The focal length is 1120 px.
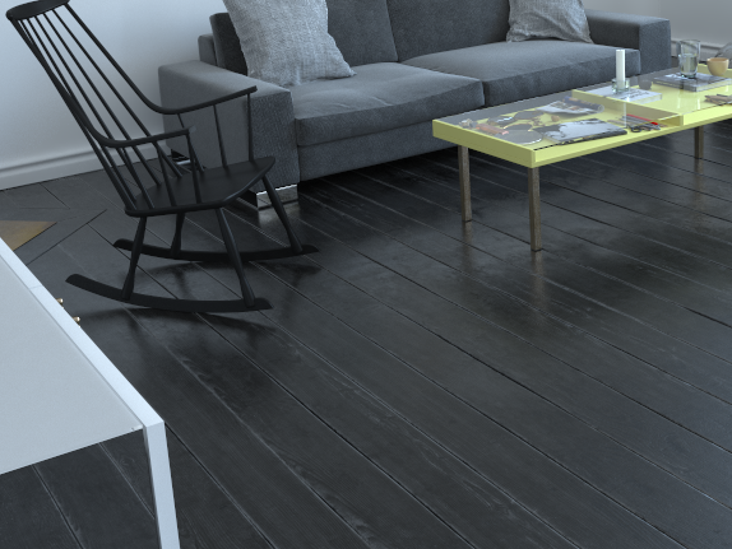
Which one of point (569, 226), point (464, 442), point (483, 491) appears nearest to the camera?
point (483, 491)

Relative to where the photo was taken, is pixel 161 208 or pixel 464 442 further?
pixel 161 208

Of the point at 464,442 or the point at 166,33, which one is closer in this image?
the point at 464,442

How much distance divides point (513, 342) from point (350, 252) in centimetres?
97

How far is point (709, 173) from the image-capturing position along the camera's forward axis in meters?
4.70

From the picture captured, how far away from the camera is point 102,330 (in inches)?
143

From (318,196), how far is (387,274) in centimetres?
99

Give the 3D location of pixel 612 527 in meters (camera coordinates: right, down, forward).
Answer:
(0.52, 0.53, 2.47)

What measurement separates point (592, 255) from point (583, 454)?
4.30ft

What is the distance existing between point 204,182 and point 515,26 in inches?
102

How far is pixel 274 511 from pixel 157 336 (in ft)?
3.57

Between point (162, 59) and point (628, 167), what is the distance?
7.56 feet

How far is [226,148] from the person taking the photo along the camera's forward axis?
477cm

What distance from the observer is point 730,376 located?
10.0ft

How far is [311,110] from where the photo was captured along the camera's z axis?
470 centimetres

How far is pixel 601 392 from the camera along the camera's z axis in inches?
119

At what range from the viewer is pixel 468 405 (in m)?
3.00

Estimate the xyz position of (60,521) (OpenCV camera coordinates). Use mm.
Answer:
(-382, 306, 1455)

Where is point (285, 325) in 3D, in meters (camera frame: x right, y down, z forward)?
(-0.25, 0.16, 3.57)

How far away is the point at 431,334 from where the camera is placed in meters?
3.43

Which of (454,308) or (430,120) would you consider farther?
(430,120)

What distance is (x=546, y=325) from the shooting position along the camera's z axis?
3.43 meters

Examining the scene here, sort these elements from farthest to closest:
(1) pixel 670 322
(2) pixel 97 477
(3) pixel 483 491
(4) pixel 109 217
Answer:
(4) pixel 109 217 → (1) pixel 670 322 → (3) pixel 483 491 → (2) pixel 97 477
